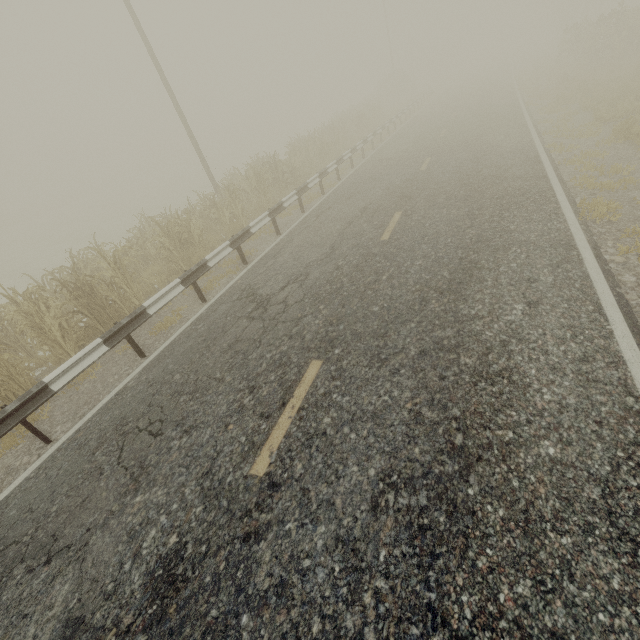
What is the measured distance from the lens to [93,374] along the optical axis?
6.48m

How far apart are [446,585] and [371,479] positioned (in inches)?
37.5

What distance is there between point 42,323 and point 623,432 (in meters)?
9.02

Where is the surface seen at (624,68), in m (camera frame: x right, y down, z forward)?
(16.74, -13.83, 17.59)

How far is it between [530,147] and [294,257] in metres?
9.16

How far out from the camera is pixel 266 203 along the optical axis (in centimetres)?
1317

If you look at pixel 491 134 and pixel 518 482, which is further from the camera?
pixel 491 134

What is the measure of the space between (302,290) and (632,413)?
5.10 meters

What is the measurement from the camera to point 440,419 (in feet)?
11.3

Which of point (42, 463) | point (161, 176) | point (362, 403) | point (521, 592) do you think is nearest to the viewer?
point (521, 592)

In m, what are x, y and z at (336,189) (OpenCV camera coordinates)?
(0.68, -5.36, 13.15)

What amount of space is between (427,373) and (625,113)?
565 inches

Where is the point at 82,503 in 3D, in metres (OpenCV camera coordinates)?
(-2.82, 2.18, 3.80)

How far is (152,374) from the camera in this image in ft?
18.7

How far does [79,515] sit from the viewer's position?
12.0 ft

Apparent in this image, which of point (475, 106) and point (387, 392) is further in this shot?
point (475, 106)

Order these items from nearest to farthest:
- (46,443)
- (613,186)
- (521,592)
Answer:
(521,592) → (46,443) → (613,186)

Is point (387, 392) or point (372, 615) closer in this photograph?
point (372, 615)

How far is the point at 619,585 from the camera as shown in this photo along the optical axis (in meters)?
2.16

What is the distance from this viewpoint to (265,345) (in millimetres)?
5367
